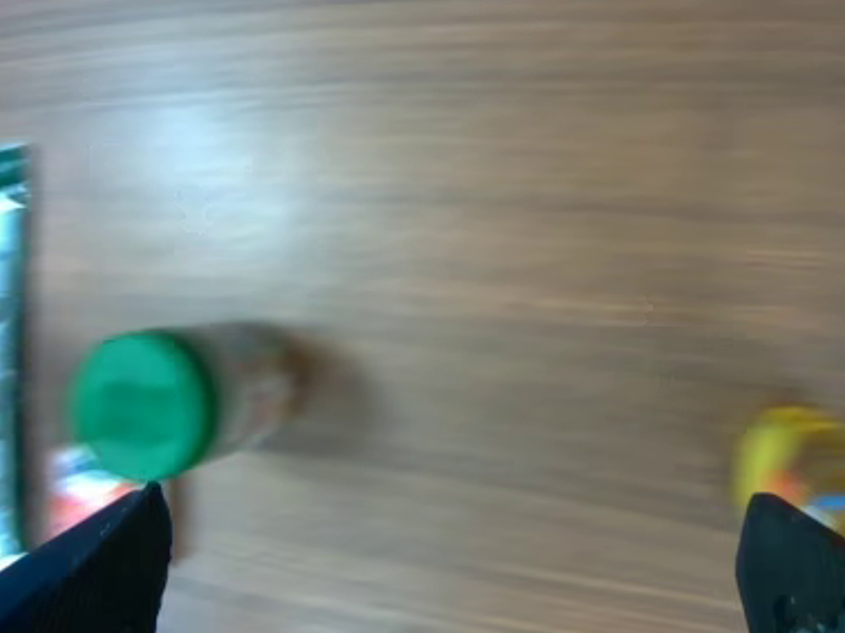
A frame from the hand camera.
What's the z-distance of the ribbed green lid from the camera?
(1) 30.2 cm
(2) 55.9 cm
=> (1)
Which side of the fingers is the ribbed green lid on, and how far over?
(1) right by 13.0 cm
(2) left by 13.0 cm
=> (2)
